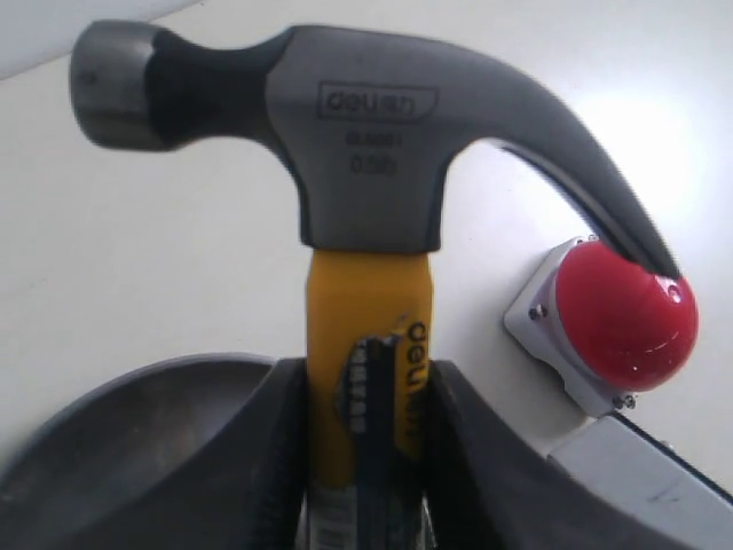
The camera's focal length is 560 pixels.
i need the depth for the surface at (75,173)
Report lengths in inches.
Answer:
around 11.0 in
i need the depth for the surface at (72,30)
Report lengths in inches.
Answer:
around 11.4 in
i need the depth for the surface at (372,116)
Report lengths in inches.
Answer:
around 3.6 in
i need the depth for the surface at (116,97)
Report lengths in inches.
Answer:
around 3.8 in
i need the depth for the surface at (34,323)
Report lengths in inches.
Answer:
around 9.9 in
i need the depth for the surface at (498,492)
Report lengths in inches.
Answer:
around 2.8 in
